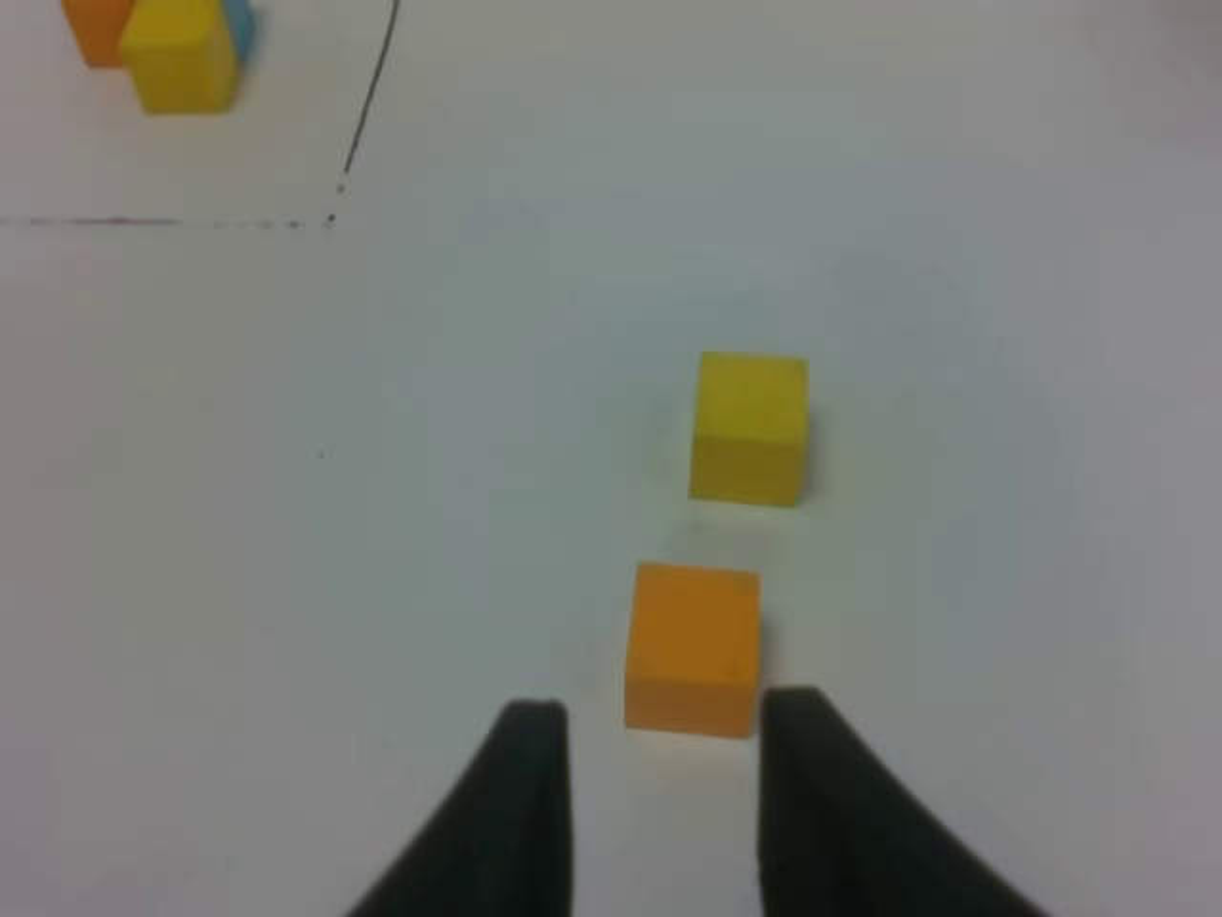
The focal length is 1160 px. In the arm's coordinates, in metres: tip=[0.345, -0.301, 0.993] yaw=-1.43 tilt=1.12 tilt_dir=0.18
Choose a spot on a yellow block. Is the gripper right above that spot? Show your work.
Yellow block: pixel (749, 426)
Going straight down, the gripper lands: below the picture
Offset right in the picture ~ 0.039 m
Offset up in the picture ~ 0.224 m
Picture right, in the arm's axes = (cos(yaw), sin(yaw)) = (cos(-1.43), sin(-1.43)) = (0.140, -0.990)
Picture up, in the arm's axes = (-sin(yaw), cos(yaw)) = (0.990, 0.140)
Move = offset right * picture right + offset up * picture up = 0.039 * (0.140, -0.990) + 0.224 * (0.990, 0.140) = (0.227, -0.007) m
New position = tip + move = (0.345, -0.301) + (0.227, -0.007) = (0.572, -0.308) m
Distance to move = sqrt(0.227**2 + (-0.007)**2) = 0.227 m
Lined up (within 0.02 m)? 0.227 >= 0.02, so no
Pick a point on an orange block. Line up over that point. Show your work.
Orange block: pixel (692, 648)
Going straight down, the gripper lands: below the picture
Offset right in the picture ~ 0.013 m
Offset up in the picture ~ 0.137 m
Picture right, in the arm's axes = (cos(yaw), sin(yaw)) = (cos(-1.43), sin(-1.43)) = (0.140, -0.990)
Picture up, in the arm's axes = (-sin(yaw), cos(yaw)) = (0.990, 0.140)
Move = offset right * picture right + offset up * picture up = 0.013 * (0.140, -0.990) + 0.137 * (0.990, 0.140) = (0.137, 0.006) m
New position = tip + move = (0.345, -0.301) + (0.137, 0.006) = (0.482, -0.295) m
Distance to move = sqrt(0.137**2 + 0.006**2) = 0.137 m
Lined up before the move (within 0.02 m)? 0.137 >= 0.02, so no
